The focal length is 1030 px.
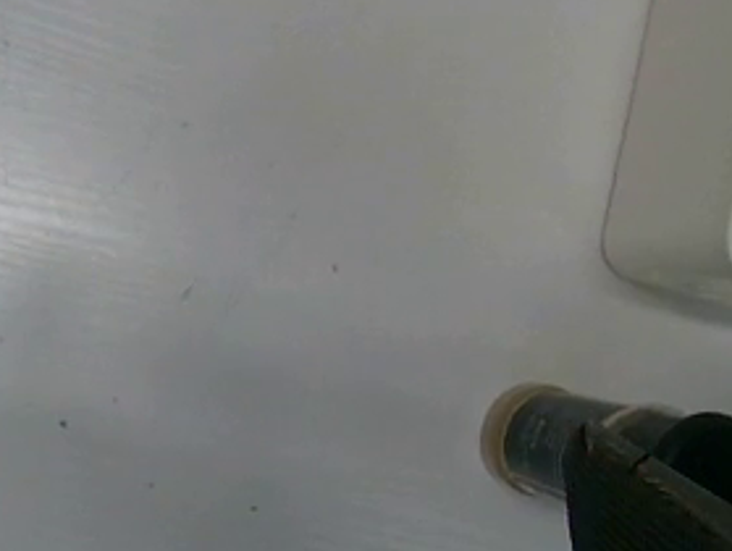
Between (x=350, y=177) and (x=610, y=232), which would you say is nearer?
(x=350, y=177)

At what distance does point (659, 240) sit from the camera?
0.337 meters

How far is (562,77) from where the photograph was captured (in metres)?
0.379

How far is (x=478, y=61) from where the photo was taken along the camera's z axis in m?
0.369

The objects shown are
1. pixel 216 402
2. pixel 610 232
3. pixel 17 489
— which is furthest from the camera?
pixel 610 232

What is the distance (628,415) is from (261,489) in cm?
12.2

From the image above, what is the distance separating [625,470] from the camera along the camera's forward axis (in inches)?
4.74

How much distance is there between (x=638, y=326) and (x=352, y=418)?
4.54 inches

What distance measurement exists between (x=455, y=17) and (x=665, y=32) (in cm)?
7.4

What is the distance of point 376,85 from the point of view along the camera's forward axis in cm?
35.7

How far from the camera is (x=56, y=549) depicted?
1.050 feet

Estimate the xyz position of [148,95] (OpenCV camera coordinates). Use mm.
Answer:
(-71, -58, 332)

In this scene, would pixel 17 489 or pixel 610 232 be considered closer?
pixel 17 489

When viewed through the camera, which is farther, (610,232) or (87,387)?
(610,232)

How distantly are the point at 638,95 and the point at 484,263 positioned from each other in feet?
0.275

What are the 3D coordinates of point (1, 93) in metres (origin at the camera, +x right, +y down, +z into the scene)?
(-0.114, -0.057, 0.317)

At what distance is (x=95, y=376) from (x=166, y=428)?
0.094ft

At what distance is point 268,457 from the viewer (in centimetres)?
34.3

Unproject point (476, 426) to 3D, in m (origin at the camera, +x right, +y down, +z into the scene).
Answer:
(0.039, 0.054, 0.367)

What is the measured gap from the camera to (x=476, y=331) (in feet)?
1.205

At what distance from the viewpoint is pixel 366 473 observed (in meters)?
0.354

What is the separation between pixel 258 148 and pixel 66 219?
0.067 meters

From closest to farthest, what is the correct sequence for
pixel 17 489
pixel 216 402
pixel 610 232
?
pixel 17 489 < pixel 216 402 < pixel 610 232
